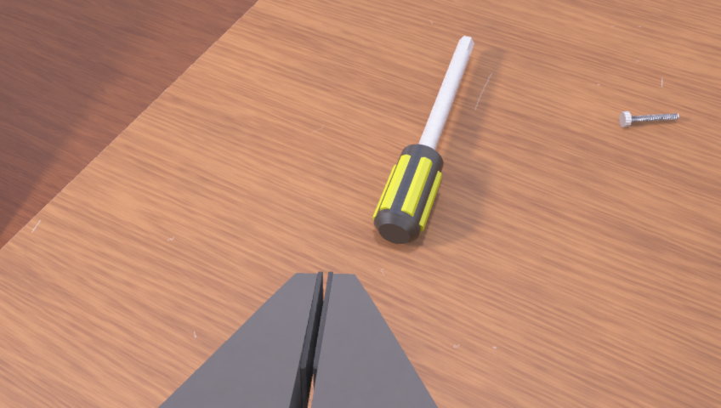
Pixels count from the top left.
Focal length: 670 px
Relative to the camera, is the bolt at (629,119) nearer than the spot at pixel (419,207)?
nope
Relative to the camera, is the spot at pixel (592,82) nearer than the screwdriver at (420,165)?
nope
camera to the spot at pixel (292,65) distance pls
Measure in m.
I'd estimate 0.336 m.
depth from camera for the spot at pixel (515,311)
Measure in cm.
The depth is 25.0 cm.
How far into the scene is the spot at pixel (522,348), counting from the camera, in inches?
About 9.5 in.
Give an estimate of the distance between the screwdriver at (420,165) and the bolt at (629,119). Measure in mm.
It's about 105 mm.
